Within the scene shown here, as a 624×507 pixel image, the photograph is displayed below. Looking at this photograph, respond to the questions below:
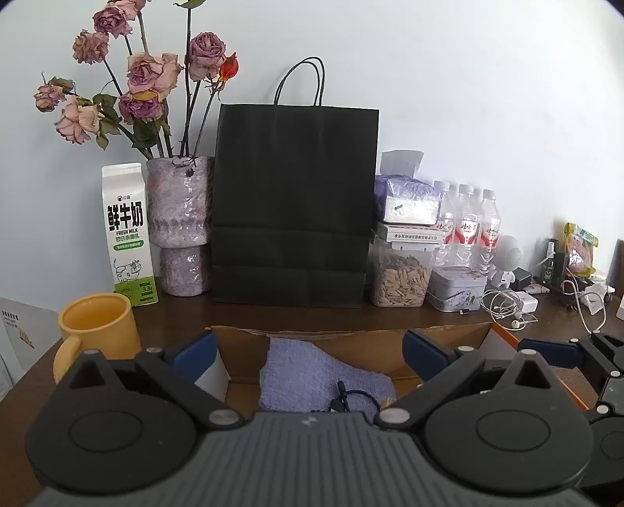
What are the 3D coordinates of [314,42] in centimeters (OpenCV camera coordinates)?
(1.0, -42.3, 45.1)

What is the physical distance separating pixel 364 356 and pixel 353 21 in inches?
23.72

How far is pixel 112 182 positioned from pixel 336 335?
388mm

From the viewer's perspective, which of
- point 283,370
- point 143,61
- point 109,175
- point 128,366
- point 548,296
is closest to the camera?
point 128,366

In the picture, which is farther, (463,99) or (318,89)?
(463,99)

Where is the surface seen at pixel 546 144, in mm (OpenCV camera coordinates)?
(608, -297, 520)

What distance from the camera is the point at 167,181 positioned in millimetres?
405

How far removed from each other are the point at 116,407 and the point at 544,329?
0.61m

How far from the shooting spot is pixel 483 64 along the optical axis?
463mm

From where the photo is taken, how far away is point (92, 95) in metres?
0.44

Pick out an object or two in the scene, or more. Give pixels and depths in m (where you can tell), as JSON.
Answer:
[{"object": "yellow mug", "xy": [98, 327]}, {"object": "tin", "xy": [456, 288], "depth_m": 0.468}, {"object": "seed jar", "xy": [399, 277], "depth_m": 0.473}, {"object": "black paper bag", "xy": [296, 202], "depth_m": 0.443}, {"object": "short black USB cable", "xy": [342, 388]}, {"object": "milk carton", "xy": [126, 234], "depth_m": 0.386}]

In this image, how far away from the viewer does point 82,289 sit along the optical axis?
0.58 m

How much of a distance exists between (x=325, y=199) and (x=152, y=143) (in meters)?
0.30

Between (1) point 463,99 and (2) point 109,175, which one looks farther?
(1) point 463,99

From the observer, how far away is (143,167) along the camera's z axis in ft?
1.62

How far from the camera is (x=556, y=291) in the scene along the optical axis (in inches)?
21.28

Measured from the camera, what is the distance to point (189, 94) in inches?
13.47

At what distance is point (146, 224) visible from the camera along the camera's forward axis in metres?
0.41
